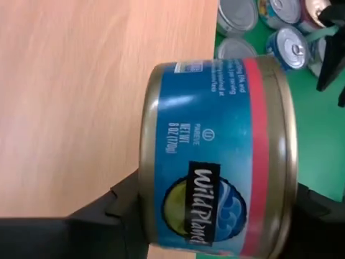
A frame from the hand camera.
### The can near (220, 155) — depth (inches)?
Around 2.4 inches.

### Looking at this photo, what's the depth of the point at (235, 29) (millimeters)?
Around 373 millimeters.

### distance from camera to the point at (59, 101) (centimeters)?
Around 14.5 centimeters.

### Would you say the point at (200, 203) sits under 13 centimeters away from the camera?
Yes.

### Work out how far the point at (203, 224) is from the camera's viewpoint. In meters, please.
Around 0.065 meters.

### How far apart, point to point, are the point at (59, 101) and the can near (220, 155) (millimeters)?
Around 120 millimeters.

